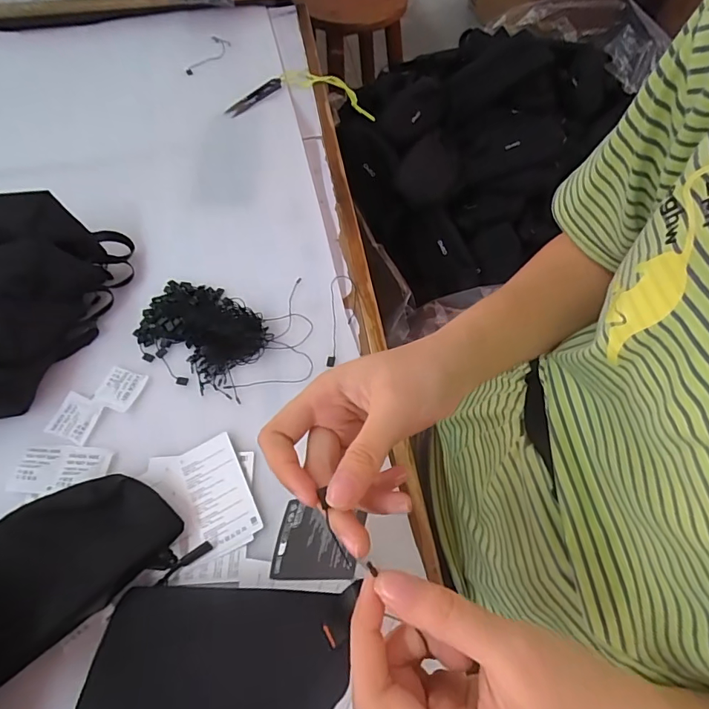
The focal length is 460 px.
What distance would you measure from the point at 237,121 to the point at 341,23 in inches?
25.64

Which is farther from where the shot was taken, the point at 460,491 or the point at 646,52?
the point at 646,52

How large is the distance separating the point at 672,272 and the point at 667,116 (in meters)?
0.091

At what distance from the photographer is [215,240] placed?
0.522m

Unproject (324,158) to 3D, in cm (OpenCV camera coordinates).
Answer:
(-3.9, -25.4, 58.8)

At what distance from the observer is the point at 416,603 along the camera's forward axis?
0.188 meters

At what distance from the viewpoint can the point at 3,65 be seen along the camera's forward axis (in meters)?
0.672

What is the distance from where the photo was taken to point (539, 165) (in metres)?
0.828

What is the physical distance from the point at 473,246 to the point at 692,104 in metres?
0.570

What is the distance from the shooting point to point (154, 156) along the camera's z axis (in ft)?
1.881

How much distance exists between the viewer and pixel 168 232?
52.0cm

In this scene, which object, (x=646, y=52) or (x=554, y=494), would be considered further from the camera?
(x=646, y=52)

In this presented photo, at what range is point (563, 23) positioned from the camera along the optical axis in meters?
0.931

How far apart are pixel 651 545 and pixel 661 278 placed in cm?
14.6

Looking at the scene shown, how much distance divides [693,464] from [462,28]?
2.657m

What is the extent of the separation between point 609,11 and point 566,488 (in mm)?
1081

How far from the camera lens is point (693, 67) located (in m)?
0.206

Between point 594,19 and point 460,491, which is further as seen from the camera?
point 594,19

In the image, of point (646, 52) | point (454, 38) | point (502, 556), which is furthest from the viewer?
point (454, 38)

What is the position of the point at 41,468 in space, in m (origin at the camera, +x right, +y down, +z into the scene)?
(-0.263, 0.095, 0.410)

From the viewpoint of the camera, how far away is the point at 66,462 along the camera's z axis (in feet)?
1.350

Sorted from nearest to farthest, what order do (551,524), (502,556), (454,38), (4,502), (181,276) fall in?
(551,524)
(502,556)
(4,502)
(181,276)
(454,38)

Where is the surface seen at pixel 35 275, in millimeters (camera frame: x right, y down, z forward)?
(-281, -71, 420)
